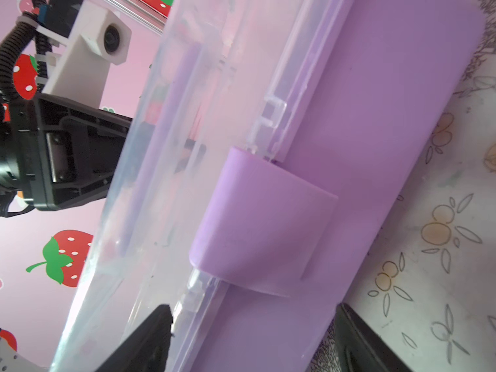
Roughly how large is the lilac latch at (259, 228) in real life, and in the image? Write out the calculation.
Real size ~ 4.9 cm
Edge pixels: (234, 284), (287, 171)
Size in the image = sqrt((287 - 234)**2 + (284 - 171)**2) = 125 px
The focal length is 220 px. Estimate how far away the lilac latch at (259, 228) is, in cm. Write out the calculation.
Distance from the camera = focal length * real size / size in the image = 220 * 4.9 / 125 = 8.6 cm
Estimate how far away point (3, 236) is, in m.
0.583
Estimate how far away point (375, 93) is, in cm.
9.4
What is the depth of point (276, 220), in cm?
9.1
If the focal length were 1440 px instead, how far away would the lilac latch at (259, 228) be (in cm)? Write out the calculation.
Distance from the camera = focal length * real size / size in the image = 1440 * 4.9 / 125 = 56.4 cm
